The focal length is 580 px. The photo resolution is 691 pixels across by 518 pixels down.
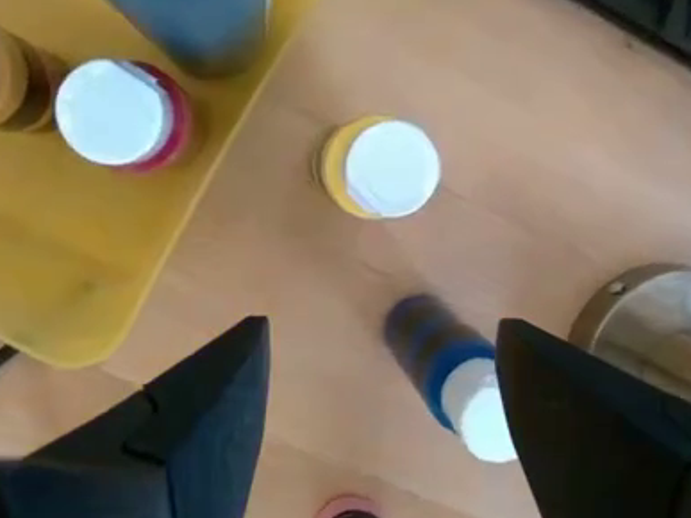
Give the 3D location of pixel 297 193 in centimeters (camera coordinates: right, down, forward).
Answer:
(-2.2, -2.9, 25.8)

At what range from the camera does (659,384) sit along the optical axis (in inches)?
10.30

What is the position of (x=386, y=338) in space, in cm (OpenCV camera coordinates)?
(1.9, 3.7, 27.1)

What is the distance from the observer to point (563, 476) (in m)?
0.083

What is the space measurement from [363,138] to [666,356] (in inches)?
7.55

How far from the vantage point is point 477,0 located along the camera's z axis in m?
0.253

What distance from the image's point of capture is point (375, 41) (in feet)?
0.822

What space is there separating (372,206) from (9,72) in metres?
0.113

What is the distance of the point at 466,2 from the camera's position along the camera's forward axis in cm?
25.2

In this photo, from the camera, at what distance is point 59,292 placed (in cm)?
25.0

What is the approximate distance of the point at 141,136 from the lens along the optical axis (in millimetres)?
149

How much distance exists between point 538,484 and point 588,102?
22.3cm

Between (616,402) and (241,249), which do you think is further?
(241,249)

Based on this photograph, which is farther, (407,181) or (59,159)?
(59,159)

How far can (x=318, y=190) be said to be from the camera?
258 mm

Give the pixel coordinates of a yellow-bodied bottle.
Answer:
(377, 168)

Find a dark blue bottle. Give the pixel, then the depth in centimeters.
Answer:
(454, 384), 19.3 centimeters

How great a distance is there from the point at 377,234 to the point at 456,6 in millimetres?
106

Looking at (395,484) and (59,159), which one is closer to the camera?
(59,159)
